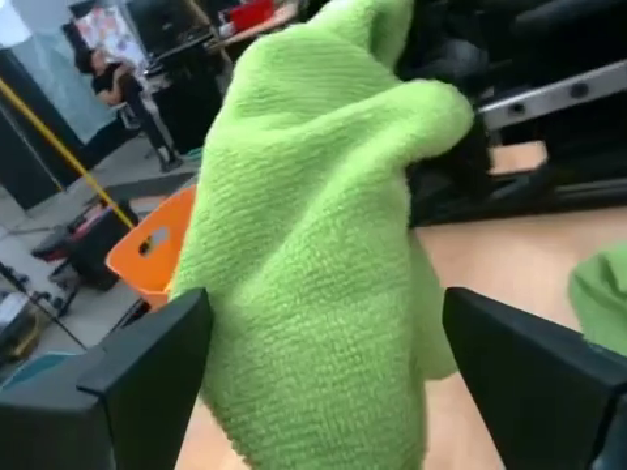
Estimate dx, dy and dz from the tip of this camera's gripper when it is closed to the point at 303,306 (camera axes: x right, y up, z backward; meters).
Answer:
(-0.006, 0.004, 0.012)

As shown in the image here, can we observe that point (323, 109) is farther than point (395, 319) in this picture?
Yes

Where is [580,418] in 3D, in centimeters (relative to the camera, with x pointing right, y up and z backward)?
(4.0, -2.8, -6.5)

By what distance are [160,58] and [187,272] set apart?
14.253 feet

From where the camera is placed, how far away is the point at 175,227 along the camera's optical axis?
0.617m

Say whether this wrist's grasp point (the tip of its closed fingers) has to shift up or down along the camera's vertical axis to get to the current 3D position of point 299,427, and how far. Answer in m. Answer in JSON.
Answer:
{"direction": "down", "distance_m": 0.023}

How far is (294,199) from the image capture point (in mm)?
106

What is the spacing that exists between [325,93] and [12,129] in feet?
14.999

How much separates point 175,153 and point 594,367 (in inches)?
174.87

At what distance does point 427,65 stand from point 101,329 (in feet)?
8.274

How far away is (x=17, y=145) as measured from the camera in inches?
145.55

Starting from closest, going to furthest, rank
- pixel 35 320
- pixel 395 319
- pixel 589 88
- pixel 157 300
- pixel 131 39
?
pixel 395 319
pixel 589 88
pixel 157 300
pixel 35 320
pixel 131 39

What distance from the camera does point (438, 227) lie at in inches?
21.17

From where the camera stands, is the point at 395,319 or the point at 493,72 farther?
the point at 493,72

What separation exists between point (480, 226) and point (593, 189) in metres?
0.118

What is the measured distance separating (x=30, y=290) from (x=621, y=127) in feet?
10.847

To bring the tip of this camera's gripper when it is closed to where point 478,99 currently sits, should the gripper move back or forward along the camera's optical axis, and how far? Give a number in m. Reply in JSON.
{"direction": "forward", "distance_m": 0.059}

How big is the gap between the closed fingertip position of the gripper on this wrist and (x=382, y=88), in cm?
6.7

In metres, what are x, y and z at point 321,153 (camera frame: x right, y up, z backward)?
(0.002, 0.021, -0.107)

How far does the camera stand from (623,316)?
0.343m

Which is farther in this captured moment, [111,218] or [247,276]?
[111,218]

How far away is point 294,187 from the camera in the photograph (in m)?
0.106

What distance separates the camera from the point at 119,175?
4354 millimetres

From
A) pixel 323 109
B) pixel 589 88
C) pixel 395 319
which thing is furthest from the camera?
pixel 589 88

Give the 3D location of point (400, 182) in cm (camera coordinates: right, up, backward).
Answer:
(2.1, 1.3, -10.6)

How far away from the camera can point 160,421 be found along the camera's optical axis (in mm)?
75

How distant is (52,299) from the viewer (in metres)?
2.649
